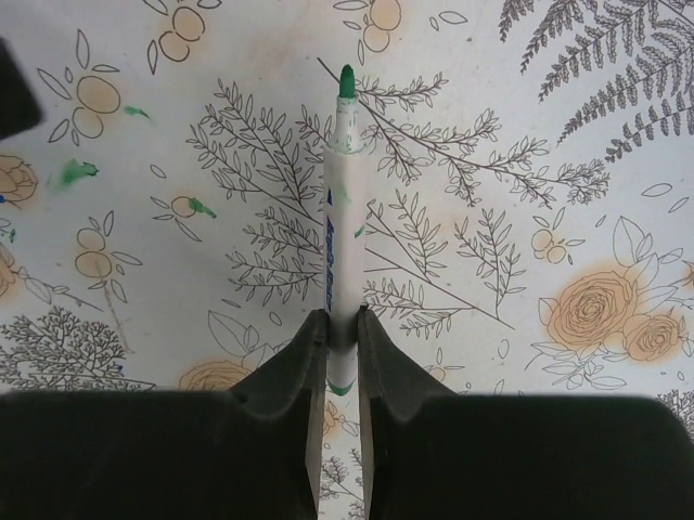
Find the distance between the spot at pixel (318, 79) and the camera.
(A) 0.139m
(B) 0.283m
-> (A)
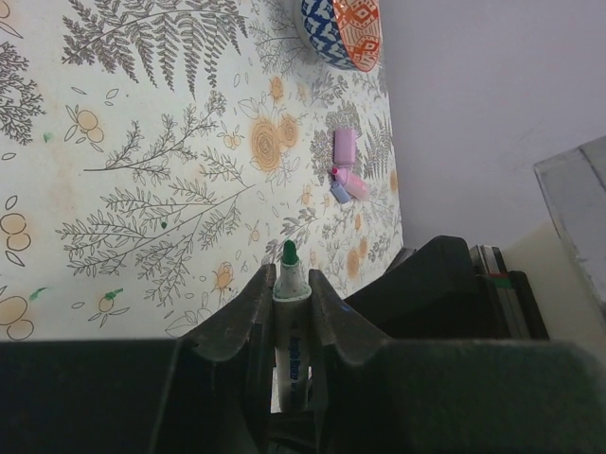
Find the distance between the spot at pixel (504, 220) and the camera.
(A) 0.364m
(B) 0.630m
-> (B)
